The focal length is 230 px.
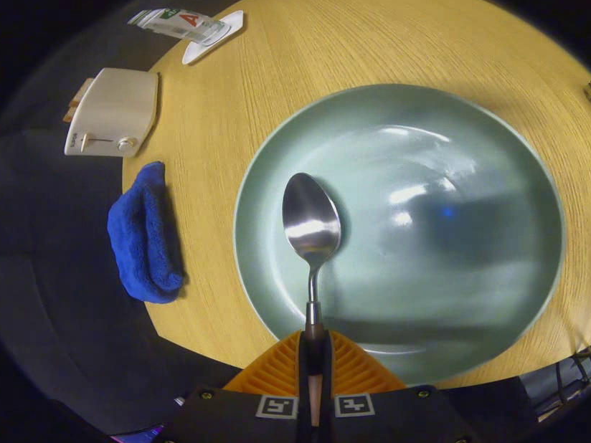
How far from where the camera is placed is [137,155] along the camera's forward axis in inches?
11.94

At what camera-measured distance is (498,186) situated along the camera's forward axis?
79mm

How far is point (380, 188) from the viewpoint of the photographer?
0.113 m

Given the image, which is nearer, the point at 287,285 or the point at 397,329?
the point at 397,329

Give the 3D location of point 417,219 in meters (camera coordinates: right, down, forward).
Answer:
(0.060, -0.002, 0.106)

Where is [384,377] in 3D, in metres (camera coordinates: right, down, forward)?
(0.036, 0.074, 0.071)

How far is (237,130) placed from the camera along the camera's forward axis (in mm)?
169

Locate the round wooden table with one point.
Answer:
(354, 39)

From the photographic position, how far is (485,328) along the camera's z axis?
0.078 m

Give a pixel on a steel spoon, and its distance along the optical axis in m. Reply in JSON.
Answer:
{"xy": [311, 222], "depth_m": 0.131}

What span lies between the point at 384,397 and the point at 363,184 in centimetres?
11.2

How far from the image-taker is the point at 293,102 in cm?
14.1

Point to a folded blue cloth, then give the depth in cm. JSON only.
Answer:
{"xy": [145, 233], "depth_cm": 22.0}

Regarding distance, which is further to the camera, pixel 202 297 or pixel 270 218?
pixel 202 297

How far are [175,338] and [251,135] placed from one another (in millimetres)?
342

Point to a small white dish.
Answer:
(235,23)

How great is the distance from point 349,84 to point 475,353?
19.0 cm

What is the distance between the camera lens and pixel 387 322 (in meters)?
0.116

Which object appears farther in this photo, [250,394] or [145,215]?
[145,215]

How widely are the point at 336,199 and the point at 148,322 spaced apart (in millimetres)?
495

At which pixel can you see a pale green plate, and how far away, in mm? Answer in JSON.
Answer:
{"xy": [469, 154], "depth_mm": 86}

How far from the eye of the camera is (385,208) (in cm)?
11.4

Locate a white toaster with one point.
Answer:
(112, 111)
